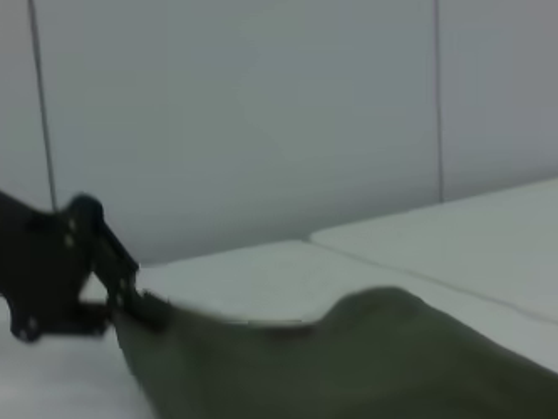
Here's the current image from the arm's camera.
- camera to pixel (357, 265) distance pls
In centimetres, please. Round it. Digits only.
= 81
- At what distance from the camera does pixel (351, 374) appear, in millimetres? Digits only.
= 558
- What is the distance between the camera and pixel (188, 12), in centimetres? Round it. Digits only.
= 88
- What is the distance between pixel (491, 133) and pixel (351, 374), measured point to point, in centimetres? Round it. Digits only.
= 56
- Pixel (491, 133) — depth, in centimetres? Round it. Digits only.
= 106
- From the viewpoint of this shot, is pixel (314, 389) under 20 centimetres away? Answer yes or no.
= no
